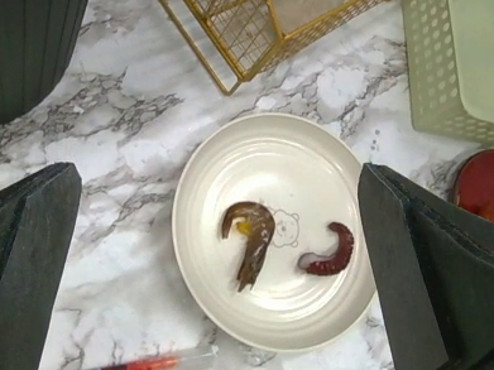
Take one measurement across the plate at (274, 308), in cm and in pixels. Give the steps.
True size ≈ 19.7 cm
Edges: (255, 115), (285, 352)
Size in pixels = sqrt((285 - 255)^2 + (352 - 115)^2) = 239 px
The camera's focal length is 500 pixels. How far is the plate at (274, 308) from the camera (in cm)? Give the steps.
Distance = focal length * true size / size in pixels = 500 * 19.7 / 239 = 41.2 cm
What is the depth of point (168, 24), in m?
0.48
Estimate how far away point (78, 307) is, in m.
0.37
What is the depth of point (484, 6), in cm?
64.8
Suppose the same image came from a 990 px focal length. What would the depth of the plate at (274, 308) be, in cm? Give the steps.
Distance = focal length * true size / size in pixels = 990 * 19.7 / 239 = 81.6 cm
